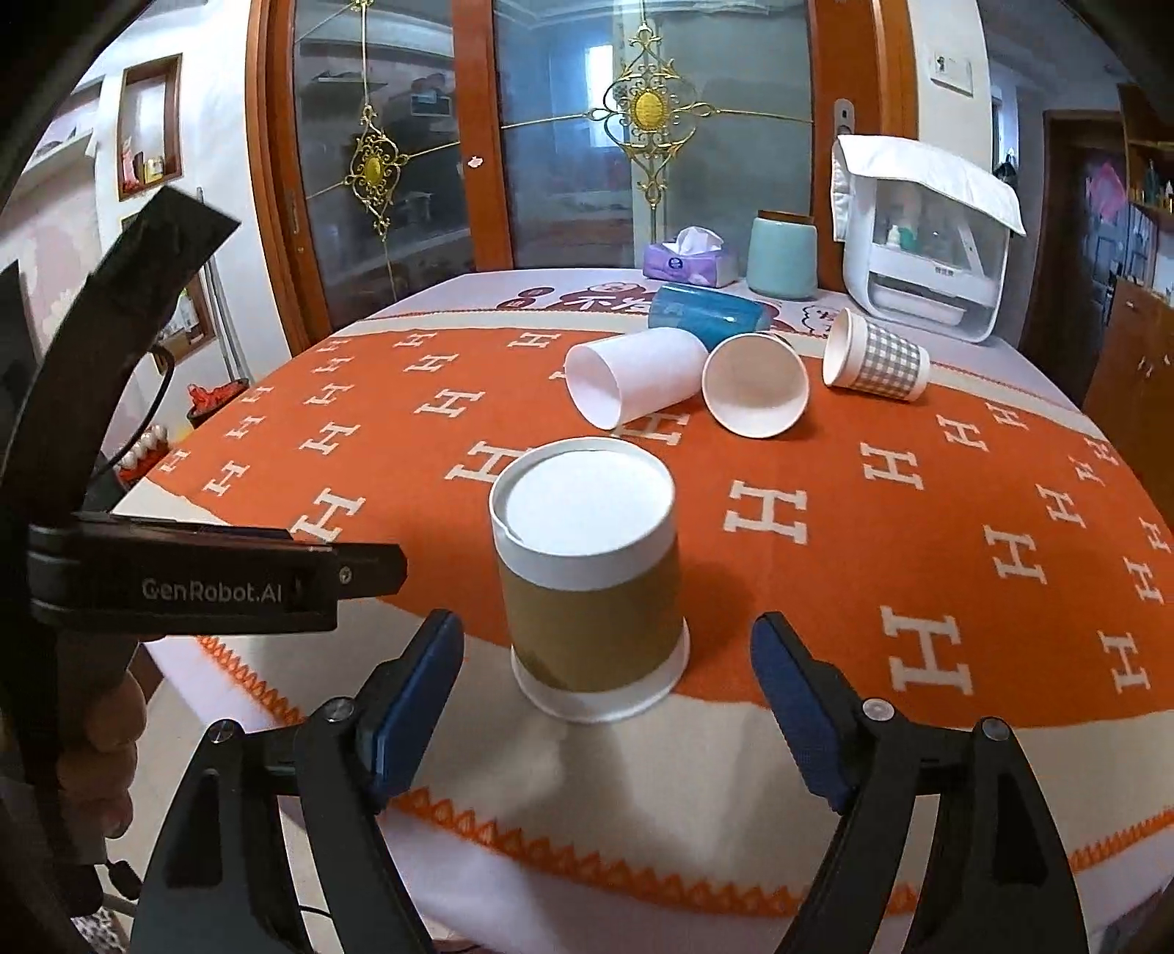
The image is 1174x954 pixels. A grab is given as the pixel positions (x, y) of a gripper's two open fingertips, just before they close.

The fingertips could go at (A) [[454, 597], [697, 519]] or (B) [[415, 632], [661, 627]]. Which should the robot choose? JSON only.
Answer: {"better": "A", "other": "slips"}

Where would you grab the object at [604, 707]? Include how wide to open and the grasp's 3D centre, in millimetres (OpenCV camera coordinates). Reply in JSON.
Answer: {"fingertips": [[475, 581], [704, 561]], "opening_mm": 77, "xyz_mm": [-6, 22, 145]}

